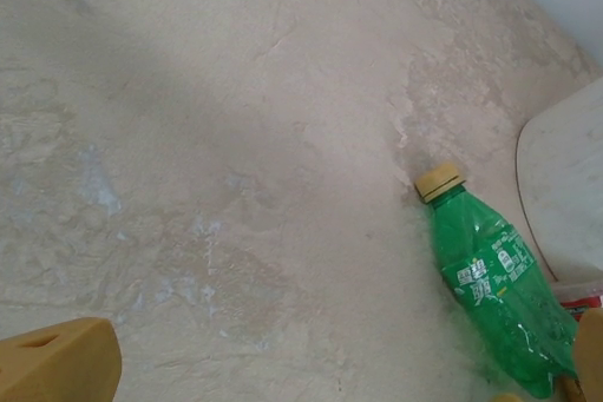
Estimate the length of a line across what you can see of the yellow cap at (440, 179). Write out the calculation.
True size ≈ 3.1 cm
Endpoints: (419, 192), (458, 169)
Apparent size = sqrt((458 - 419)^2 + (192 - 169)^2) = 45 px
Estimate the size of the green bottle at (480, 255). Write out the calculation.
True size ≈ 14.8 cm
Endpoints: (428, 174), (557, 376)
Apparent size = sqrt((557 - 428)^2 + (376 - 174)^2) = 240 px
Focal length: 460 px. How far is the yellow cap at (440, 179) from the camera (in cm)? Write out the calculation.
Depth = focal length * true size / apparent size = 460 * 3.1 / 45 = 31.7 cm
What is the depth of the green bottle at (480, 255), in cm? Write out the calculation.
Depth = focal length * true size / apparent size = 460 * 14.8 / 240 = 28.4 cm
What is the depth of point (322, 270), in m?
0.26
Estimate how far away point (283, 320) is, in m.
0.24
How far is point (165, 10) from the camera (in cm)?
26.3
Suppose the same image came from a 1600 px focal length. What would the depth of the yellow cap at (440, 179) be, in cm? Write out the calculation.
Depth = focal length * true size / apparent size = 1600 * 3.1 / 45 = 110.2 cm
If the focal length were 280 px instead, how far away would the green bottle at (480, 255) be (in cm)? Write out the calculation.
Depth = focal length * true size / apparent size = 280 * 14.8 / 240 = 17.3 cm
